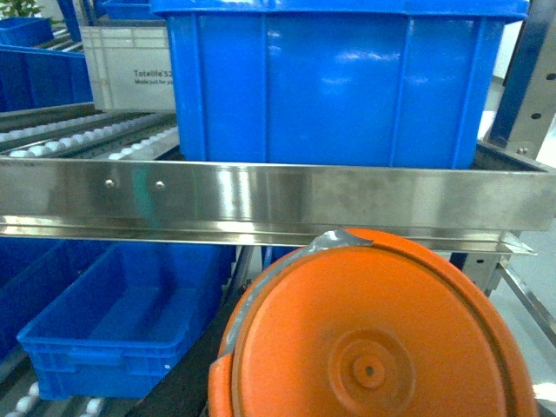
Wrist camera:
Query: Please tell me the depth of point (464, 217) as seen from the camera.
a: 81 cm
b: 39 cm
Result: b
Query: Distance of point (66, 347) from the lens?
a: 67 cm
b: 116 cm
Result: a
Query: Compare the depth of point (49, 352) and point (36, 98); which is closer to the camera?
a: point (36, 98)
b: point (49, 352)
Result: b
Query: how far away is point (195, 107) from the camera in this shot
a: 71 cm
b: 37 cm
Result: b
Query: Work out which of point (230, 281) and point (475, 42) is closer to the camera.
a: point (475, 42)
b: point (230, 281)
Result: a
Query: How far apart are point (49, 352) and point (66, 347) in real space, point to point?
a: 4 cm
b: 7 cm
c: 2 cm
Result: a
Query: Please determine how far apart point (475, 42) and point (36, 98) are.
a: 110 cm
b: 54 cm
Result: a
